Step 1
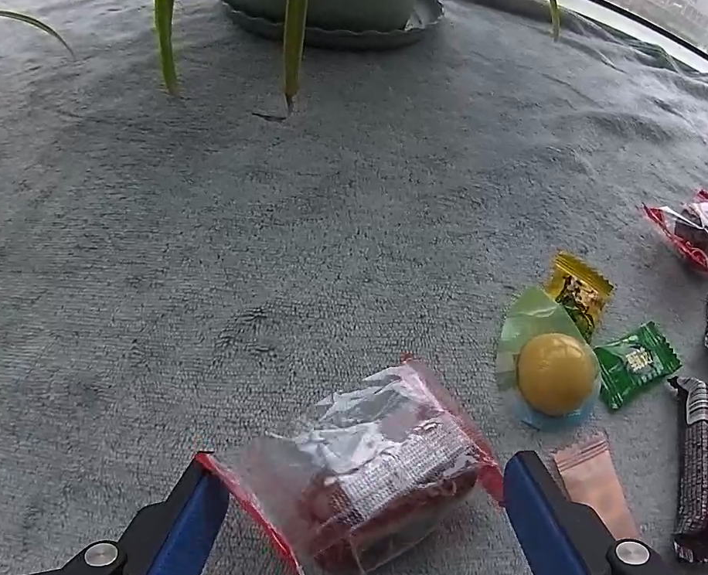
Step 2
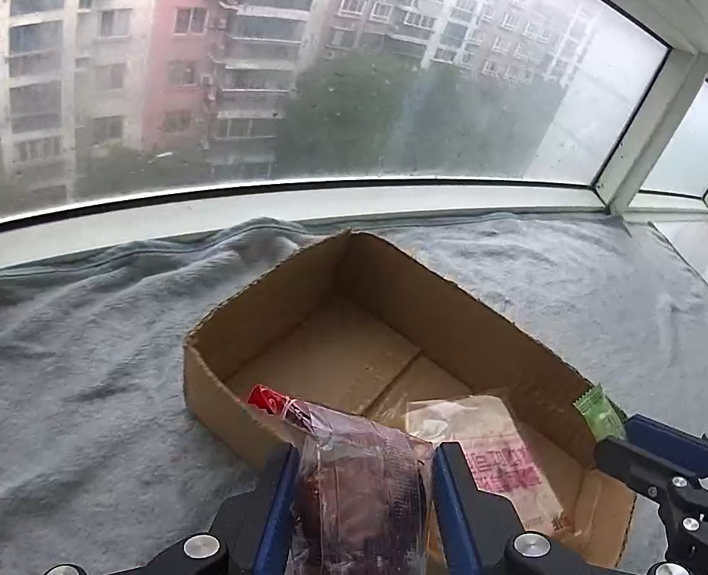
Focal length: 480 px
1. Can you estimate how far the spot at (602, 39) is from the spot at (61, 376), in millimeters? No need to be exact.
approximately 645 mm
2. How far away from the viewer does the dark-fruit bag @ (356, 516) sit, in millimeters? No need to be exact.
approximately 93 mm
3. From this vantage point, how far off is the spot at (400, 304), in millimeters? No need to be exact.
approximately 348 mm
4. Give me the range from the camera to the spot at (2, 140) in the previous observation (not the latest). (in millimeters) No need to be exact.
approximately 182 mm
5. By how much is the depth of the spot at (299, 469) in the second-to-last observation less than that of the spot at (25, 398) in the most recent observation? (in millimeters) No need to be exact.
137 mm
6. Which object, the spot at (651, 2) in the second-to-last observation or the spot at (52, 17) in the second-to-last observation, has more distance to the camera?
the spot at (651, 2) in the second-to-last observation
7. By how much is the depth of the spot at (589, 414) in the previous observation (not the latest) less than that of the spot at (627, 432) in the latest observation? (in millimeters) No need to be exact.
57 mm
